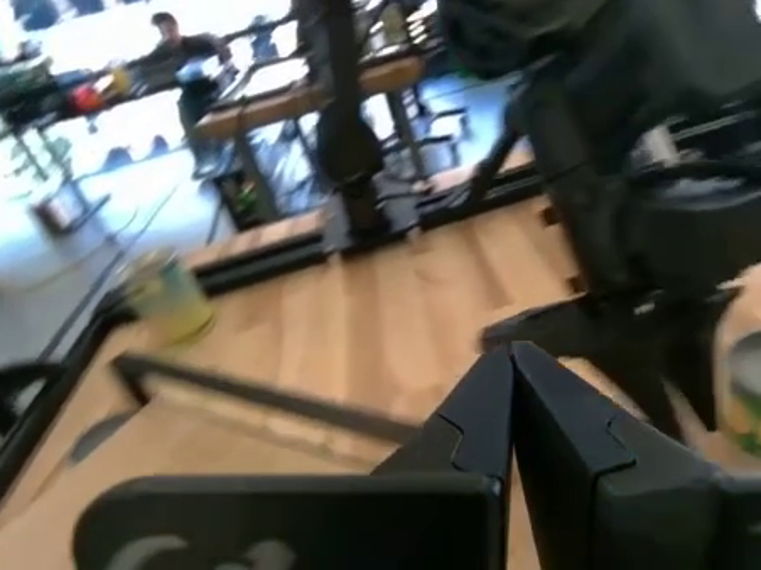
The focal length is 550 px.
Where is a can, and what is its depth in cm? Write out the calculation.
Position in the image: (164, 292)
Edge pixels: (136, 258), (196, 335)
Apparent span = √((196 − 136)² + (335 − 258)²) = 98 px
True span ≈ 10.6 cm
Depth = focal length × true span ÷ apparent span = 550 × 10.6 ÷ 98 = 59.5 cm
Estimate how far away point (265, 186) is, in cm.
202.6
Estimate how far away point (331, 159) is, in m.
0.645
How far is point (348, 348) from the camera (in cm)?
54.4
